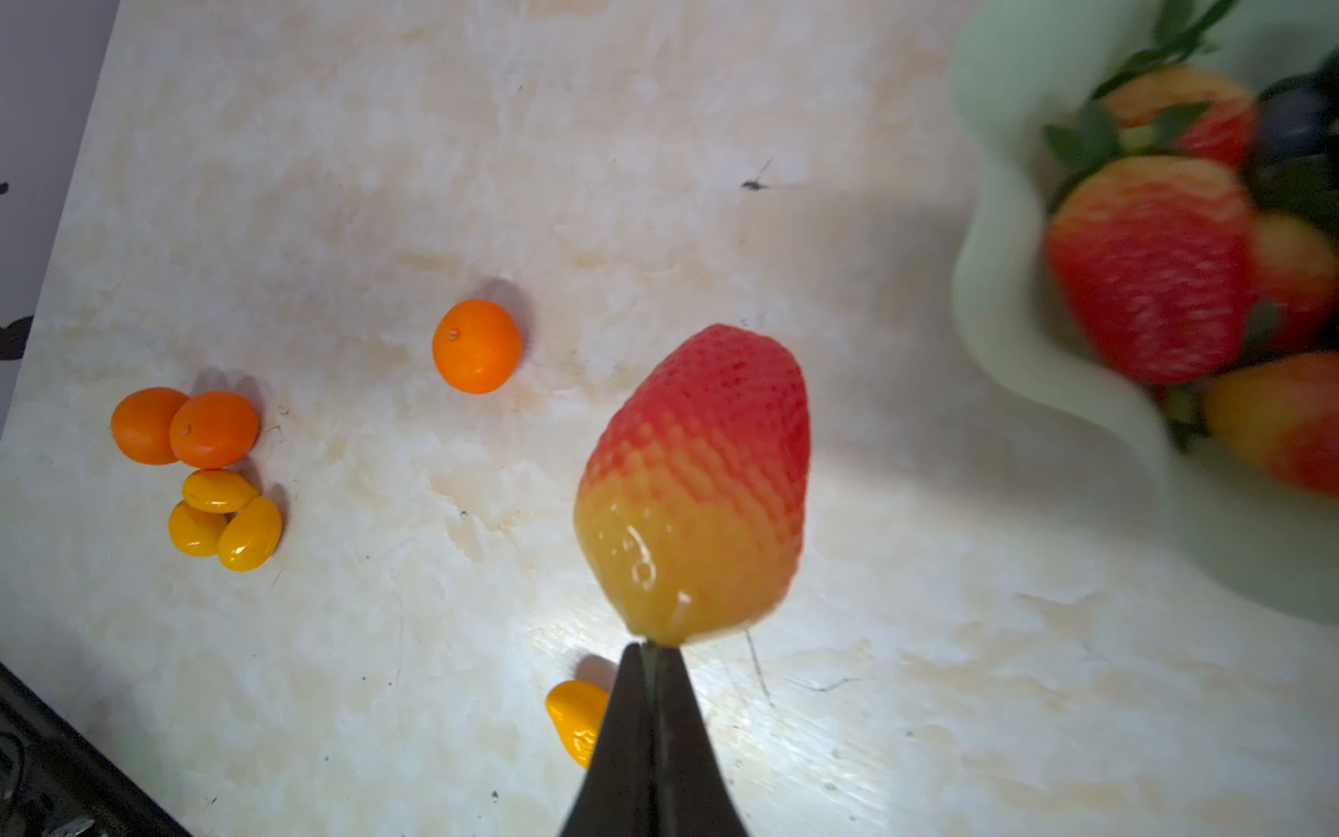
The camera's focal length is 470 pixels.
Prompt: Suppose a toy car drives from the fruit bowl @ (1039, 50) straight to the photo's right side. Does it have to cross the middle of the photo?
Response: No.

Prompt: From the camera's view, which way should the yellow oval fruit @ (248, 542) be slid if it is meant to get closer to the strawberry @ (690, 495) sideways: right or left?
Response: Right.

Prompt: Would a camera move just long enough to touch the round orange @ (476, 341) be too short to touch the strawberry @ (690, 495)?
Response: No.

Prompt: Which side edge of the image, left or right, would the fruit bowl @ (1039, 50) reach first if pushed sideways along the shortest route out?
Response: Right.

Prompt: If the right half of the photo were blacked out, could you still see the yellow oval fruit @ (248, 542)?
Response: Yes.

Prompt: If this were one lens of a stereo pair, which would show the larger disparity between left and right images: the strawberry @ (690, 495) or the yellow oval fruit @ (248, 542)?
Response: The strawberry.

